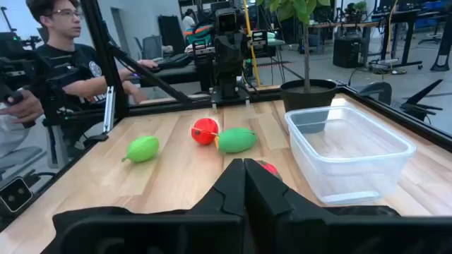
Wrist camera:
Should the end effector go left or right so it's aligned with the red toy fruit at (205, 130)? Going by the photo, left.
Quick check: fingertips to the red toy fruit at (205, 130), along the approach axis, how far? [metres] Around 0.366 m forward.
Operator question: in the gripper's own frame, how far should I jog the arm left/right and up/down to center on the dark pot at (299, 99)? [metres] You'd move 0.140 m to the right and 0.054 m down.
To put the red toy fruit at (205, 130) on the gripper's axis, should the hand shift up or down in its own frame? It's down.
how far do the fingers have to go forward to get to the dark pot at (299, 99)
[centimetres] Around 36.6 cm forward.
